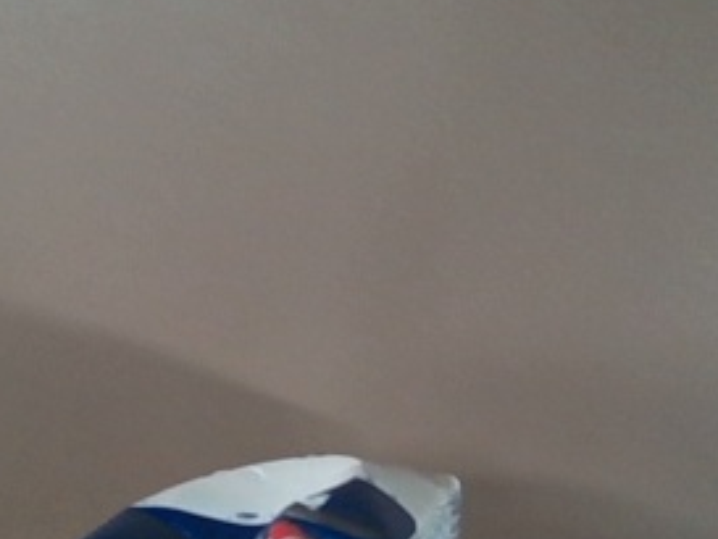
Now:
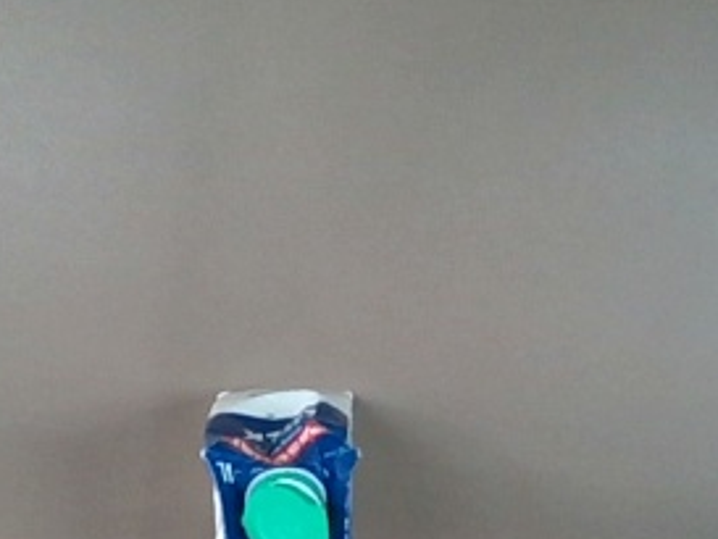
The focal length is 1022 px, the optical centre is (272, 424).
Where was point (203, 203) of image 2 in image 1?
[424, 286]
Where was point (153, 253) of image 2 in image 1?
[326, 345]
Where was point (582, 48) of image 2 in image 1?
out of view
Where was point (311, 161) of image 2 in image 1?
[616, 259]
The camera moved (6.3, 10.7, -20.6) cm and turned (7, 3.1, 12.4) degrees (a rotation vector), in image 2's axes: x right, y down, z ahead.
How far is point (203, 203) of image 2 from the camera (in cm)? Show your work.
Same point in image 1: (424, 286)
Lens distortion: small
Without the rotation = (424, 286) rotated by (-7, -3.1, -12.4) degrees = (348, 388)
Disparity in y = 388 − 203 = 185 px
Pixels from centre = 388 − 424 = -36 px
Depth = (focal length × move down − pixels from centre × move ahead) / disparity = (1022 × 10.7 − (-36) × (-20.6)) / 185 = (10935.4 − 741.6) / 185 = 10193.8 / 185 = 55.1 cm
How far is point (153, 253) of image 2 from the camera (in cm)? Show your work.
Same point in image 1: (326, 345)
Lens distortion: small
Without the rotation = (326, 345) rotated by (-7, -3.1, -12.4) degrees = (266, 465)
Disparity in y = 465 − 253 = 212 px
Pixels from centre = 465 − 424 = 41 px
Depth = (focal length × move down − pixels from centre × move ahead) / disparity = (1022 × 10.7 − 41 × (-20.6)) / 212 = (10935.4 − (-844.6)) / 212 = 11780 / 212 = 55.6 cm
